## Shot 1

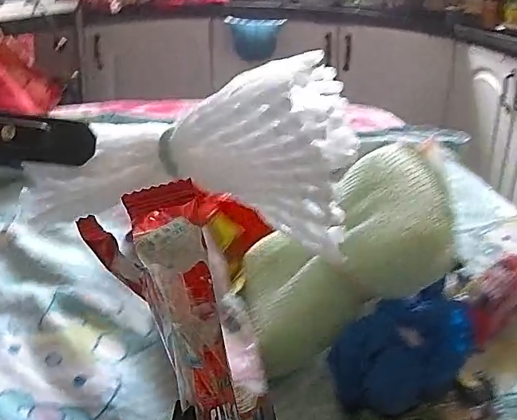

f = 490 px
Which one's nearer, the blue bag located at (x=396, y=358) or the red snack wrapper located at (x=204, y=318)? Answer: That would be the red snack wrapper.
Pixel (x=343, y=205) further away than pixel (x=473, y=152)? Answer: nope
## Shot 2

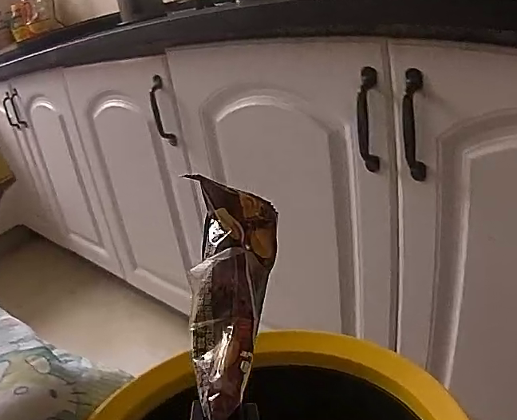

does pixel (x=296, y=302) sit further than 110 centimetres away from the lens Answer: nope
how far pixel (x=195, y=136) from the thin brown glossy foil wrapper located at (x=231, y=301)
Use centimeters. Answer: About 70.6 centimetres, straight-line.
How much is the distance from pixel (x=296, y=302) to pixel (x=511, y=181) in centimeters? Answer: roughly 44.1 centimetres
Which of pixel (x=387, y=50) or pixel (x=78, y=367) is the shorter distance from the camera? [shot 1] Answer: Pixel (x=78, y=367) is nearer.
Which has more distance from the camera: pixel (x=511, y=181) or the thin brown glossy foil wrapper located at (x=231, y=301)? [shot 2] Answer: It's pixel (x=511, y=181).
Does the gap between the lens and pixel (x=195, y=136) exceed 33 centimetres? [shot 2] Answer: yep
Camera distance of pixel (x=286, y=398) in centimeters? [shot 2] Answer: Roughly 36.7 centimetres from the viewpoint.
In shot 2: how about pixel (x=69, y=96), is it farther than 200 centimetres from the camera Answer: nope
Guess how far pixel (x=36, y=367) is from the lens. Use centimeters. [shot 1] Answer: Estimated at 22.7 centimetres.
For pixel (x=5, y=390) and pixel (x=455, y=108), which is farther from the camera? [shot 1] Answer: Pixel (x=455, y=108).
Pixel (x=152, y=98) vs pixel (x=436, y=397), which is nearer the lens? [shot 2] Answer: Should be pixel (x=436, y=397).
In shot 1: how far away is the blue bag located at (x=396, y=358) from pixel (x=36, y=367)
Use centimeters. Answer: Best guess: 18.0 centimetres.
